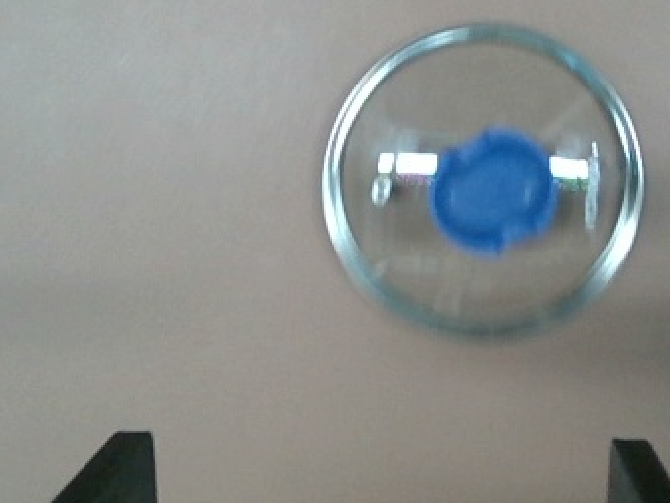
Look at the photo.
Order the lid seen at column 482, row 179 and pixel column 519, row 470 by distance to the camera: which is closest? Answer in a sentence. Comparing the lid seen at column 482, row 179 with pixel column 519, row 470, the nearer to the camera is the lid seen at column 482, row 179.
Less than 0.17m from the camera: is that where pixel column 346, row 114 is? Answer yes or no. no
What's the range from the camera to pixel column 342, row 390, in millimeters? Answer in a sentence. The estimated depth of pixel column 342, row 390 from the camera is 444mm.
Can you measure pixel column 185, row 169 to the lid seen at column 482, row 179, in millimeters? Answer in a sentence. The actual distance between pixel column 185, row 169 and the lid seen at column 482, row 179 is close to 167mm.
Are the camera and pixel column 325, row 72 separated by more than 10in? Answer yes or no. yes
